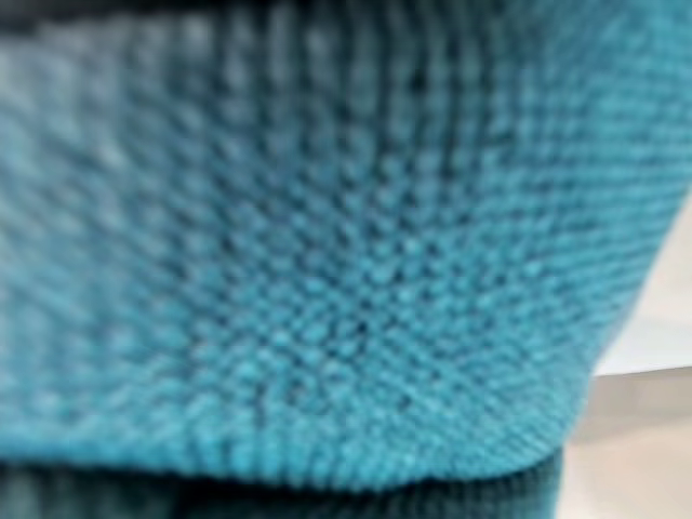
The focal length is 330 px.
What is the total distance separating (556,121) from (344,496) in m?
0.076

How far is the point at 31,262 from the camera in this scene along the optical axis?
4.3cm

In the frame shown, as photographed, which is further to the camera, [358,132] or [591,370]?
[591,370]

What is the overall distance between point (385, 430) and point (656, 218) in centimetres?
7.1

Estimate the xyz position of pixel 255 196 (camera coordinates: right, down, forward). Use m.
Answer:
(-0.012, -0.011, 0.047)

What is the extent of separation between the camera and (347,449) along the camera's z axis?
6.1cm

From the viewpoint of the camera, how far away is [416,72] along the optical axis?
0.045 metres

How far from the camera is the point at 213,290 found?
0.162 feet

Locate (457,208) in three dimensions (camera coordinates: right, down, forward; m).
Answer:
(0.020, -0.011, 0.054)

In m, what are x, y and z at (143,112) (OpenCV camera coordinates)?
(-0.025, -0.021, 0.041)

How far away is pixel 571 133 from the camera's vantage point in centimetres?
5.5

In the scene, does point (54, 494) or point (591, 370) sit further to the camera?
point (591, 370)

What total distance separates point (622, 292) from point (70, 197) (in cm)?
10.3

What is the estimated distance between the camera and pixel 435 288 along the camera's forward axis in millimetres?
56

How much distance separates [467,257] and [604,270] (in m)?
0.034

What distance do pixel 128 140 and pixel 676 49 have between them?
8.5 cm

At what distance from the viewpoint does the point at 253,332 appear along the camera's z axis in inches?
2.05

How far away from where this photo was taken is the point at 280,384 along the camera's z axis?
0.180ft

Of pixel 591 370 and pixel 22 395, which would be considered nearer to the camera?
pixel 22 395

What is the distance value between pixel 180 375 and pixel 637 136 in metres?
0.089

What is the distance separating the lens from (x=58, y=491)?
49mm
